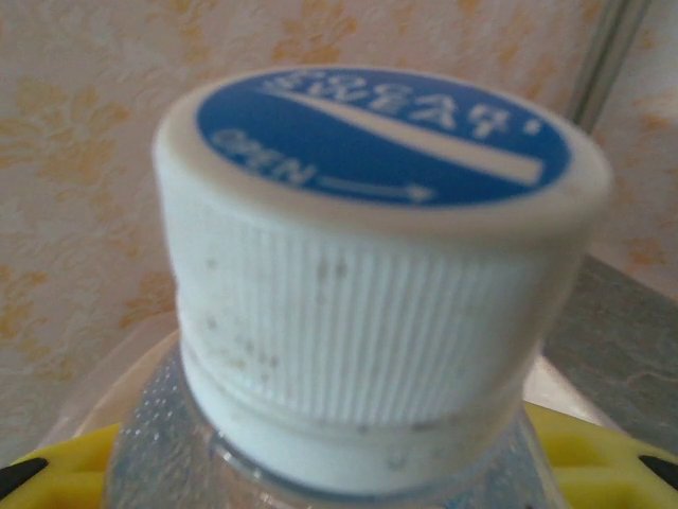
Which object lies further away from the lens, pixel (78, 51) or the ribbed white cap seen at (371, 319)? pixel (78, 51)
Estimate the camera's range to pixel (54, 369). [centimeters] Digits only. 24.6
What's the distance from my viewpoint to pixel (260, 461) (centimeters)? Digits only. 9.9
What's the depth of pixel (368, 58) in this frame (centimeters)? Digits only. 26.8
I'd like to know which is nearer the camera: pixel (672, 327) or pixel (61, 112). pixel (61, 112)
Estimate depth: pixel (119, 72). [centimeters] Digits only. 18.0
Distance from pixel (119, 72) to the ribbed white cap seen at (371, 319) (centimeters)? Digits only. 16.4
